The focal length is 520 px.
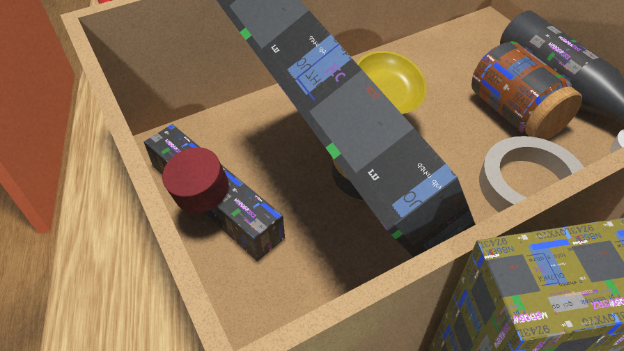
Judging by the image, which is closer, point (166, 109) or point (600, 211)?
point (600, 211)

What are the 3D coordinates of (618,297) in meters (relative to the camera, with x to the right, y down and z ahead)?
(0.160, 0.063, 0.270)

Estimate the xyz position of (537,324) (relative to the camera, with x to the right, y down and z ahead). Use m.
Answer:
(0.114, 0.075, 0.261)

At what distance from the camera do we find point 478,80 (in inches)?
24.61

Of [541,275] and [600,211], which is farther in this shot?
[600,211]

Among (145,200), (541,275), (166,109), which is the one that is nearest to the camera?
(541,275)

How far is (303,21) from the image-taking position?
1.357 ft

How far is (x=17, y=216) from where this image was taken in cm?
168.7

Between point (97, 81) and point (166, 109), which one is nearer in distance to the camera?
point (97, 81)

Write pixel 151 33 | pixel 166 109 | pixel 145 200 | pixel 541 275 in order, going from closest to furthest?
pixel 541 275 < pixel 145 200 < pixel 151 33 < pixel 166 109

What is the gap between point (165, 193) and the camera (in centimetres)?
57.1

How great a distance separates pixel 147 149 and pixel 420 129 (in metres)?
0.321

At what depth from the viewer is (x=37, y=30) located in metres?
1.794

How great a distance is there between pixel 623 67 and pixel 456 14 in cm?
24.1

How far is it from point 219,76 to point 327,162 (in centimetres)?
17.2

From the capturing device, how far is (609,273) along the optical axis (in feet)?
0.914

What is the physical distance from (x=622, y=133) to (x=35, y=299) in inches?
60.08

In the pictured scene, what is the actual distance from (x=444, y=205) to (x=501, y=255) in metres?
0.068

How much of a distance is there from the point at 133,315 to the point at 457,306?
303 millimetres

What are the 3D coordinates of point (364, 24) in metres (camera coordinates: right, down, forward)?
(0.070, -0.203, 0.692)

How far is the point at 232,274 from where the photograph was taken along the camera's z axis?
1.661ft

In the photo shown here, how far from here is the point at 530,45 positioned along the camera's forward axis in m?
0.657

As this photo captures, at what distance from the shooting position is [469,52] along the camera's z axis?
0.727 meters
